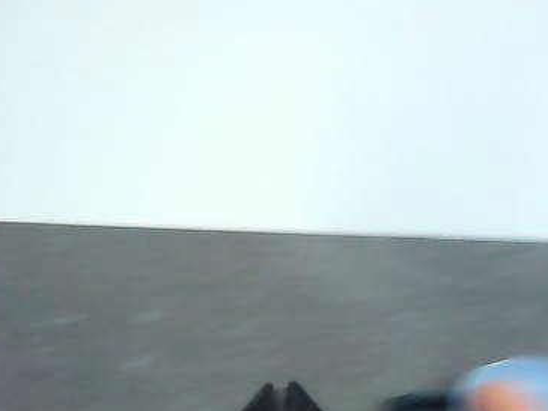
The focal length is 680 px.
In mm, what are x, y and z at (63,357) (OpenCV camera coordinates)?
(-171, 124, 559)

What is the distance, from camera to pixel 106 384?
1.756ft

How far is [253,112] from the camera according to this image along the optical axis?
0.803m

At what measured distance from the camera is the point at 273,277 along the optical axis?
757 millimetres

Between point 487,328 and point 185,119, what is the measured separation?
1.330 feet

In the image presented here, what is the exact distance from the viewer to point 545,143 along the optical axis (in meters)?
0.936

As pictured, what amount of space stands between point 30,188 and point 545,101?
2.145 feet

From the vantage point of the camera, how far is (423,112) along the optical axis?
863mm

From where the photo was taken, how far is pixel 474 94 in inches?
34.32

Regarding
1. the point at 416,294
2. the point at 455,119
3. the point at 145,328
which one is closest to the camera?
the point at 145,328

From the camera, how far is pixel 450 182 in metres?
0.925

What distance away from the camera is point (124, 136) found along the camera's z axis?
772 mm

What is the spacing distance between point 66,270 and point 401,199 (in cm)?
44.5

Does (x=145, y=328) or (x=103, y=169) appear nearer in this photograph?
(x=145, y=328)

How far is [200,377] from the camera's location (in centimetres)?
56.3

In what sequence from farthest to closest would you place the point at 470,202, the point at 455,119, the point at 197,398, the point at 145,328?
1. the point at 470,202
2. the point at 455,119
3. the point at 145,328
4. the point at 197,398

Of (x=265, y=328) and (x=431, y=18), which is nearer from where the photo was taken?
(x=265, y=328)

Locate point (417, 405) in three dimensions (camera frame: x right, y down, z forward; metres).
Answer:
(0.121, 0.168, 0.565)

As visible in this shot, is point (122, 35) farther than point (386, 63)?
No

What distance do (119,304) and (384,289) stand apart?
30.0 cm

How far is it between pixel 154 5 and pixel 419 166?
15.46 inches

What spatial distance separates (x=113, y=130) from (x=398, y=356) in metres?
0.391

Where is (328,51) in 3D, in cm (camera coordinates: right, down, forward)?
(6.4, -17.7, 79.6)
